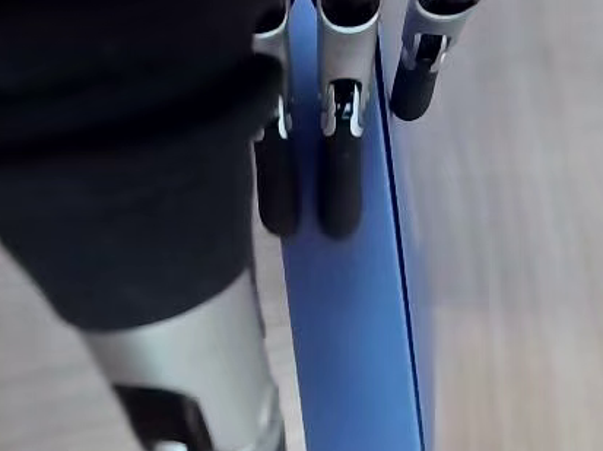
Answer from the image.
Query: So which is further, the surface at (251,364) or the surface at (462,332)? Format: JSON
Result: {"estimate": "surface at (462,332)"}
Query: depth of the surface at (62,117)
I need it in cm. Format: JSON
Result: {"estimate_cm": 3.9}
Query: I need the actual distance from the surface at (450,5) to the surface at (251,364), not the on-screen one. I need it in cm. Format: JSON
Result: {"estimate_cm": 9.4}
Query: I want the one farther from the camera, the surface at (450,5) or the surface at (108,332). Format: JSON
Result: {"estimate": "surface at (450,5)"}
